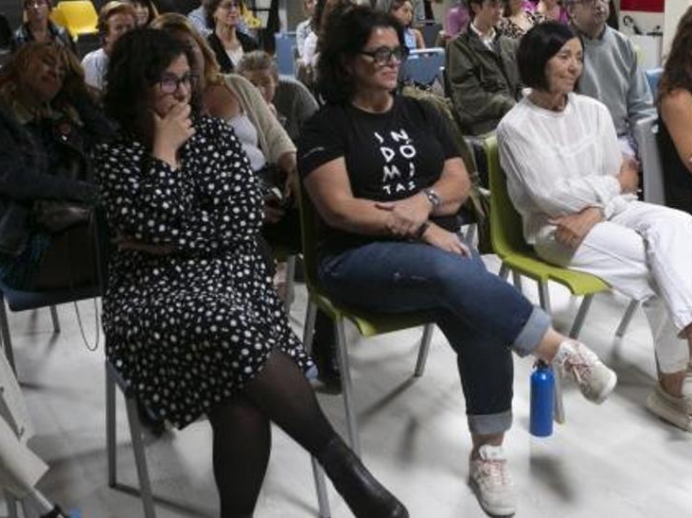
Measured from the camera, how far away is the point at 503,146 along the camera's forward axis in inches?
109

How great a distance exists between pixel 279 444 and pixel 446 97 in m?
2.34

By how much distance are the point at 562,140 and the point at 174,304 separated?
1244 millimetres

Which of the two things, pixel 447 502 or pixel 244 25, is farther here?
pixel 244 25

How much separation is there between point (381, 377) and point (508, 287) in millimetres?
883

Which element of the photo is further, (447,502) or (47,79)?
(47,79)

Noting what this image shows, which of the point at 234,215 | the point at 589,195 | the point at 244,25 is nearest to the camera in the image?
the point at 234,215

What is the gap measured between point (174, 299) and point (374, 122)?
753 mm

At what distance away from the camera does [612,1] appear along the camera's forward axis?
824 cm

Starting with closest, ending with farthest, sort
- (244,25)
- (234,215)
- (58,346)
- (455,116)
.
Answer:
1. (234,215)
2. (58,346)
3. (455,116)
4. (244,25)

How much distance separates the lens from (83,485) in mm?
2480

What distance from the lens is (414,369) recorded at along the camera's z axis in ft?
10.4

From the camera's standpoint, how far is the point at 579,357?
2318mm

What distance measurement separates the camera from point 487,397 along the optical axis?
92.2 inches

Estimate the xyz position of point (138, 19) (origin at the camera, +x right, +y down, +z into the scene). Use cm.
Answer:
(-89, -103, 431)

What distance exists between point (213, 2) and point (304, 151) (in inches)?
117

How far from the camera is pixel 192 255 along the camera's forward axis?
2.28 metres

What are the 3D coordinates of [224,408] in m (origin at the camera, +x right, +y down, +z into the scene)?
(-0.25, 0.31, 2.04)

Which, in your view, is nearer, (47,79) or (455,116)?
(47,79)

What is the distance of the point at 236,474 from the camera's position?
2.06 m

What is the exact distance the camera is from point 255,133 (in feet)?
10.6

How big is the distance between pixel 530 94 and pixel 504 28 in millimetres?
1946

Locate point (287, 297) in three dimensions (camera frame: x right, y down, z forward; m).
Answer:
(-0.19, 0.13, 3.33)
